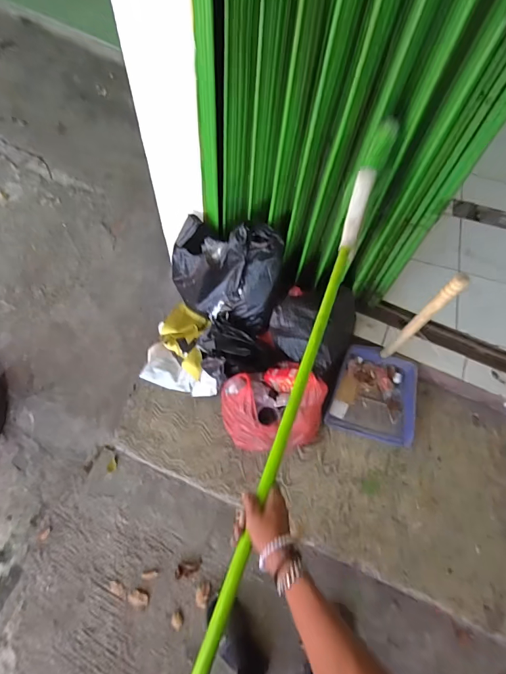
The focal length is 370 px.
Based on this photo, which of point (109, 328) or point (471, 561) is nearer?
point (471, 561)

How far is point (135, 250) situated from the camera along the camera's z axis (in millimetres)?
1576

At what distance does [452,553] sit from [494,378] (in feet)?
1.993

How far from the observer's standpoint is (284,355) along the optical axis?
3.921 ft

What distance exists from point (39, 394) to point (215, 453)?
655mm

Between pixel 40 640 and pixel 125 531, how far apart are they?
34.7 centimetres

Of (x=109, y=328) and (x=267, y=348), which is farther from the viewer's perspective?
(x=109, y=328)

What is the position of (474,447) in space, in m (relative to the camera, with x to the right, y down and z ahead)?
(0.777, 0.388, 1.312)

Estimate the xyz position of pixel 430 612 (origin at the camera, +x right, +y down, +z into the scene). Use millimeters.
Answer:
(519, 808, 1098)

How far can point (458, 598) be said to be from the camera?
1115 mm

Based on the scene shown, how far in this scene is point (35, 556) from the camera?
1.176 metres

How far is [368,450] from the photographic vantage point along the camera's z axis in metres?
1.287

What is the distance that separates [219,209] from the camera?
1.157 m

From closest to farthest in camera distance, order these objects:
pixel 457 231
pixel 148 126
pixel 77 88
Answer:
pixel 148 126 → pixel 457 231 → pixel 77 88

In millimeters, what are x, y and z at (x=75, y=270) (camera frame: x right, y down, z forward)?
(-708, -267, 1498)

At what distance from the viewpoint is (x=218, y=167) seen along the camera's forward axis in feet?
3.357

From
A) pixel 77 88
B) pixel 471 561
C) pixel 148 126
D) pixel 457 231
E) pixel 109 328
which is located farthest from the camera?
pixel 77 88

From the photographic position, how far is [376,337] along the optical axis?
1383 millimetres

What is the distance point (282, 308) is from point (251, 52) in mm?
622

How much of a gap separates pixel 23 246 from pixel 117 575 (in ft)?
4.111

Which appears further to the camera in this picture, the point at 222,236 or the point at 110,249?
the point at 110,249

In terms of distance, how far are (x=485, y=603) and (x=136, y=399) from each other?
1.260 metres

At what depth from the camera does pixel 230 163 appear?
3.375 feet
